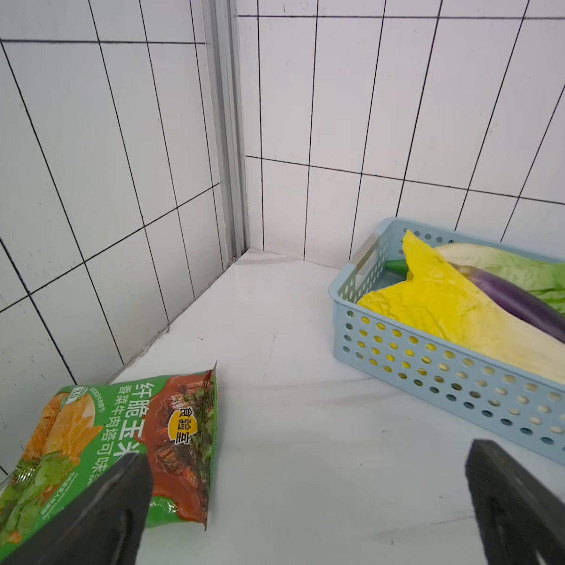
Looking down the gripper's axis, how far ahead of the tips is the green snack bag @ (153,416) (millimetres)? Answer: Estimated 113 millimetres.
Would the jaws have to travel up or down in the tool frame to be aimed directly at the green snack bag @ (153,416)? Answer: Move down.
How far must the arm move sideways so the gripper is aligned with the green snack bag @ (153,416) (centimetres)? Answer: Estimate: 10.6 centimetres left.
